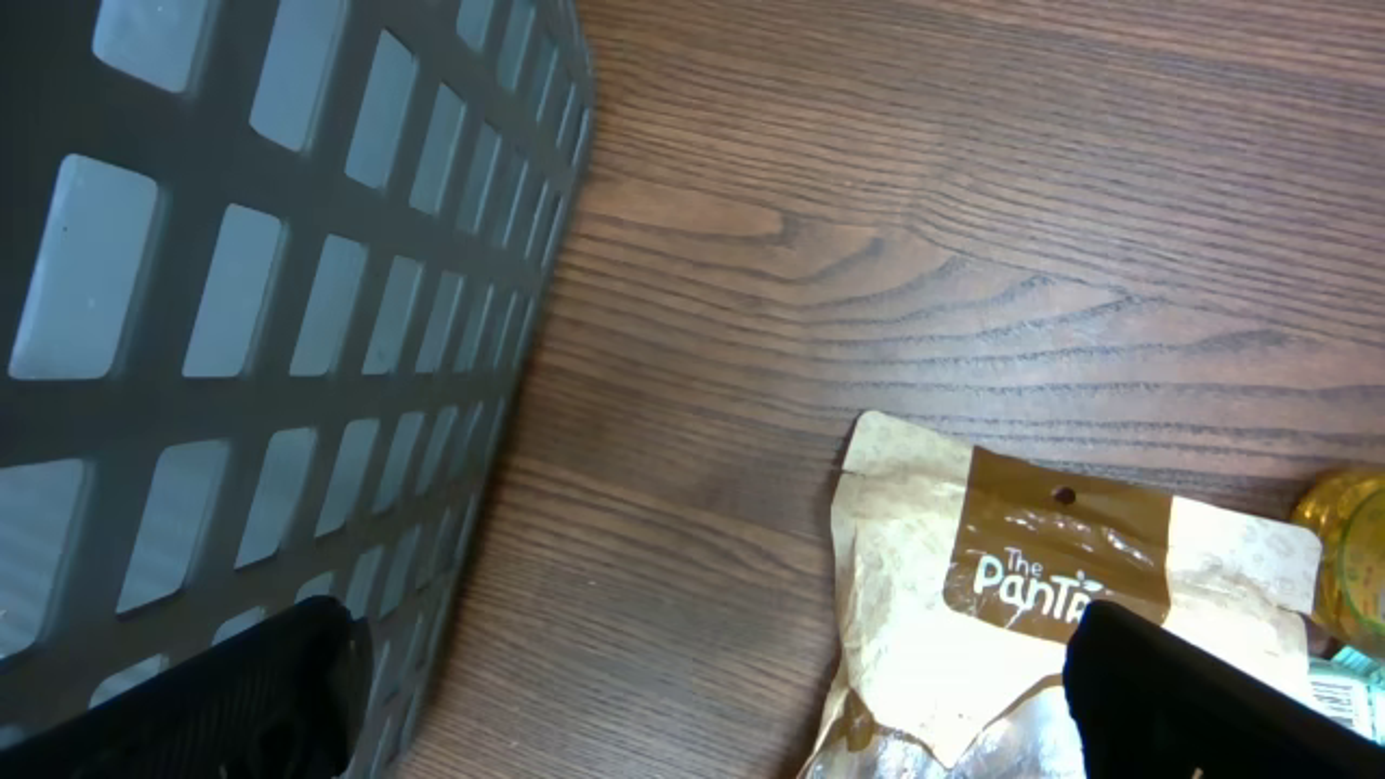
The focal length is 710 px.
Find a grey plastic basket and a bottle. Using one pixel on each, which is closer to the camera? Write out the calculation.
Grey plastic basket: at (295, 163), depth ~ 12.8 cm
Bottle: at (1338, 509), depth ~ 23.0 cm
Comparison: 12.8 < 23.0
Closer to the camera: grey plastic basket
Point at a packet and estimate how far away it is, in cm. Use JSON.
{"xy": [983, 542], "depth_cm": 24.1}
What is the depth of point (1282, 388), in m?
0.251
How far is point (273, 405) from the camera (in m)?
0.143
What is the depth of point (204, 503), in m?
0.133
